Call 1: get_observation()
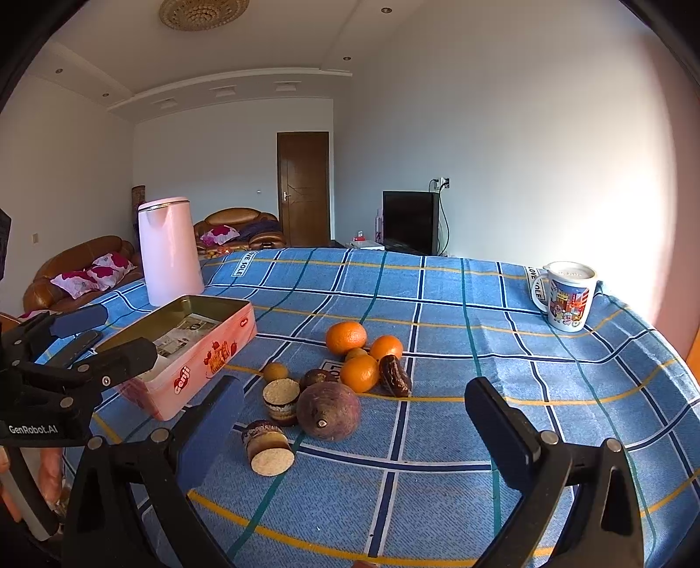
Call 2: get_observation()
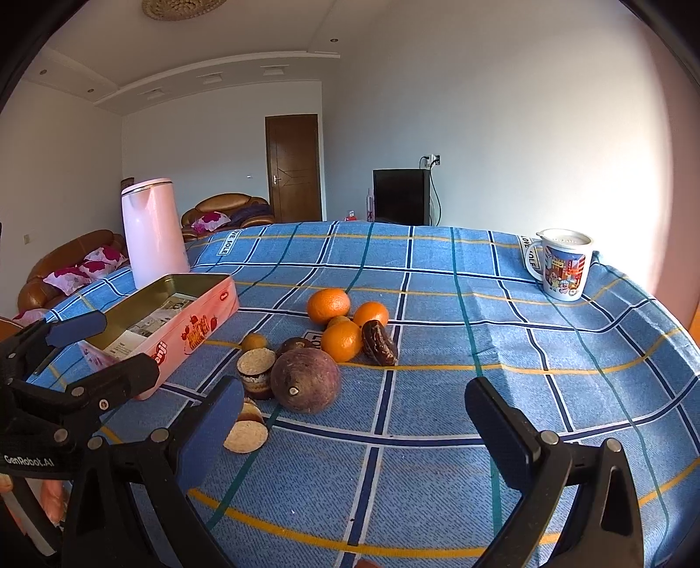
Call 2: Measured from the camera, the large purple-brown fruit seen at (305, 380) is 6.5 inches away.
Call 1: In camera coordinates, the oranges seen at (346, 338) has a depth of 11.5 inches.
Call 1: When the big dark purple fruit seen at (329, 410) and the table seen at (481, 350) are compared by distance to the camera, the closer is the big dark purple fruit.
